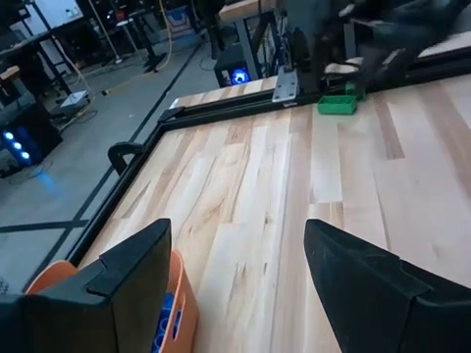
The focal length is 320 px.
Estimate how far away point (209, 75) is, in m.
3.77
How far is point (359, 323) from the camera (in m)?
0.07
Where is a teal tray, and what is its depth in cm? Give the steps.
Pixel: (334, 104)
Endpoints: (318, 104), (356, 104)
Size in pixels = 356 - 318 = 38 px
True size: about 6.8 cm
Distance = focal length * true size / size in pixels = 320 * 6.8 / 38 = 57.3 cm
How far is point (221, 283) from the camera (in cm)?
39.7
